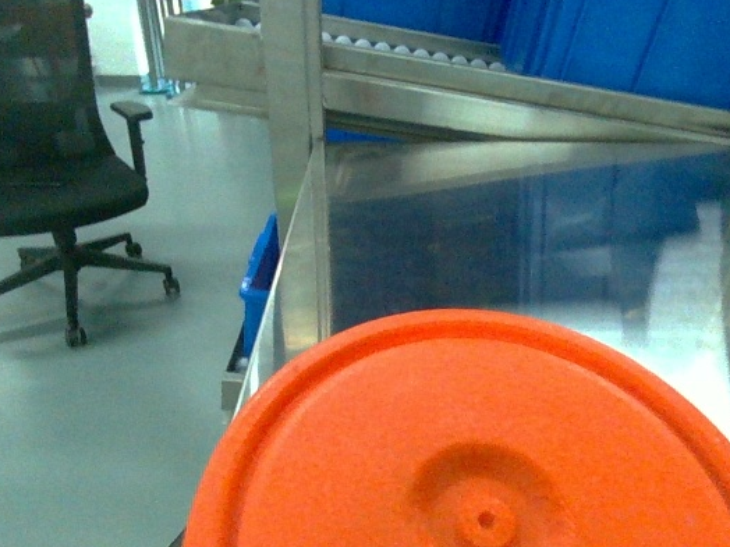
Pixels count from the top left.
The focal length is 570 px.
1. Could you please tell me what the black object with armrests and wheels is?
It is an office chair on casters.
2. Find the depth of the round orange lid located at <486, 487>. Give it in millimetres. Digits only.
73
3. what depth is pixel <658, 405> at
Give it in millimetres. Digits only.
78
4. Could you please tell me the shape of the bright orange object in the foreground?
It is round, with a raised rim.
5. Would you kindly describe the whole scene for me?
The photo shows an indoor workspace with a smooth grey-green floor and a metal rack holding blue plastic containers. A bright orange object fills much of the foreground in front of a shiny metal surface. A black chair stands on the left.
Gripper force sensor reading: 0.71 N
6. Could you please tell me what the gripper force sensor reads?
0.71 N
